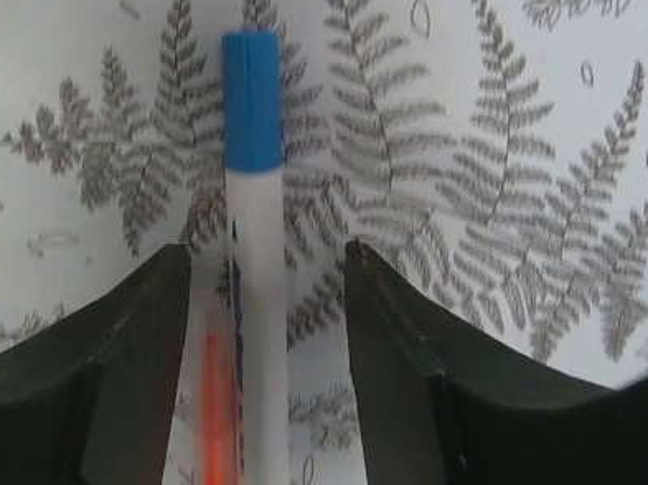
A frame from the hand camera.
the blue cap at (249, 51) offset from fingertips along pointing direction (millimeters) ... 25
